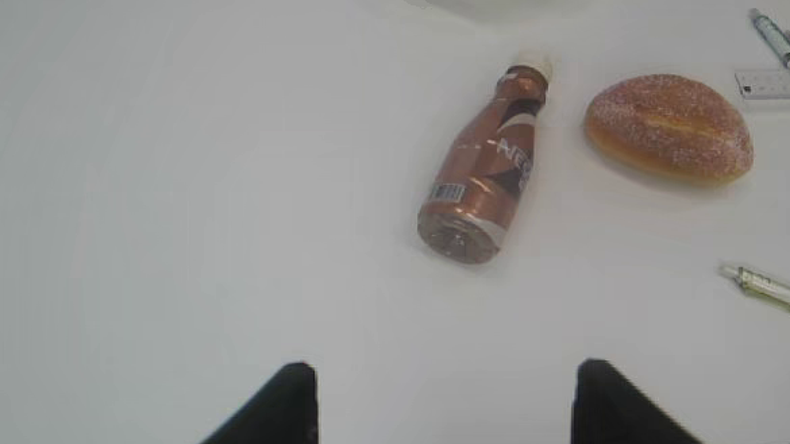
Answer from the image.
**Question:** how far the bread near (671,128) from gripper fingers
[metres] Answer in JSON.
**Answer:** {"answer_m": 0.371}

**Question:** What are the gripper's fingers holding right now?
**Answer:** Nothing

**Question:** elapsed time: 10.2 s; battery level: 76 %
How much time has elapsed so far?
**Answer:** So far, 10.2 seconds have elapsed.

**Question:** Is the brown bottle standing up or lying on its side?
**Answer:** Lying on its side

**Question:** How far ahead, along the approach direction, is the bottle near (486,176) from the gripper fingers, in metres? Answer in JSON.
**Answer:** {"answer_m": 0.302}

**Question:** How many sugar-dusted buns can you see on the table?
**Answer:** Just one

**Question:** My fingers vs the bottle near (486,176): how far apart, left to right, in metres? Answer in JSON. Count left as positive.
**Answer:** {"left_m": -0.029}

